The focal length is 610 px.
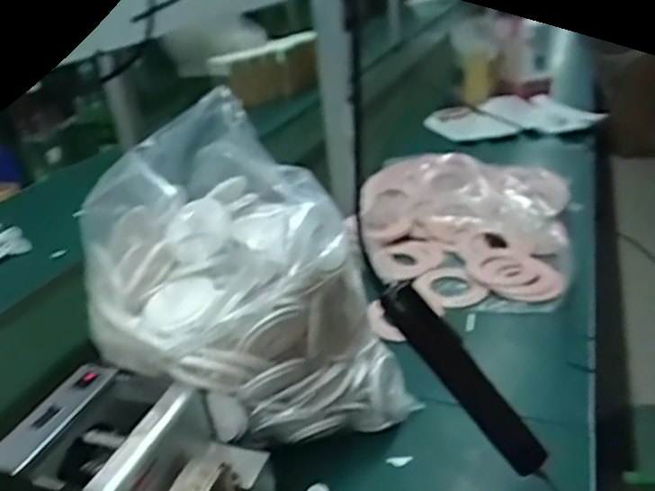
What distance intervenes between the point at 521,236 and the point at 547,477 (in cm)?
44.8

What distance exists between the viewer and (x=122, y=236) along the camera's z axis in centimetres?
57.0

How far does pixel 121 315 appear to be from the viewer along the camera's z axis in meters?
0.515

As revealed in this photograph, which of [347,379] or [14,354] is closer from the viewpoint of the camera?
[347,379]

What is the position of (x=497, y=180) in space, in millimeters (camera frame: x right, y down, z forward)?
(323, -123, 1152)

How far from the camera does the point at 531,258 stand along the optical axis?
90.4 centimetres

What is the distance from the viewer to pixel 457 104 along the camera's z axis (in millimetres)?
1568

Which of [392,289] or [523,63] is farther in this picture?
[523,63]

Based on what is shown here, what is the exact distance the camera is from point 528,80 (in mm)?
1720

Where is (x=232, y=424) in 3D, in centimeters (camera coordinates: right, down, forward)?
(-8.4, 15.9, 54.1)

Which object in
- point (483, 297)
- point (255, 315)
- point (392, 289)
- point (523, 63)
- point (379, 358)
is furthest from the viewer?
point (523, 63)

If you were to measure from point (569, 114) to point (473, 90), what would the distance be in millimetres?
347

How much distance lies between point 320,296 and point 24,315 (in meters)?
0.584

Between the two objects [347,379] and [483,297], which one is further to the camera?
[483,297]

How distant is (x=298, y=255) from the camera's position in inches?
19.49

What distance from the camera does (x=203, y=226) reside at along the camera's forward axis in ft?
1.934

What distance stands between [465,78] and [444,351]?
1.531 metres

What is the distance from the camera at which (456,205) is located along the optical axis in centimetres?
102.1

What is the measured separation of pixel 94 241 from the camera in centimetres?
52.7

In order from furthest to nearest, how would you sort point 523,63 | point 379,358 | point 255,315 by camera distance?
1. point 523,63
2. point 379,358
3. point 255,315

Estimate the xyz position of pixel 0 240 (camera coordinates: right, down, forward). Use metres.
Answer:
(-0.626, -0.009, 1.166)

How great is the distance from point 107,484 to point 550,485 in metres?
0.361

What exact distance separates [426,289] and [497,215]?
0.163 metres
